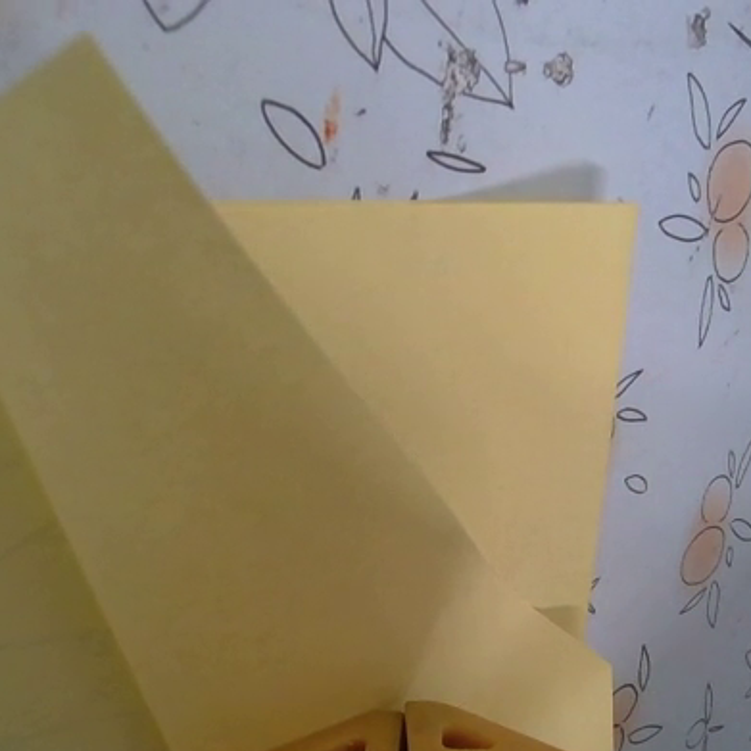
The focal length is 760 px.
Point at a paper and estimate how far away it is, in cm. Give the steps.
Pixel: (287, 581)
Opposite edges: (96, 599), (350, 388)
Size in pixels = sqrt((350 - 96)^2 + (599 - 388)^2) = 330 px
Physical size: about 2.9 cm
Depth = focal length * physical size / size in pixels = 760 * 2.9 / 330 = 6.7 cm
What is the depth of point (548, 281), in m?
0.086
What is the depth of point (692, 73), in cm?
9.6
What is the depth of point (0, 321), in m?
0.054
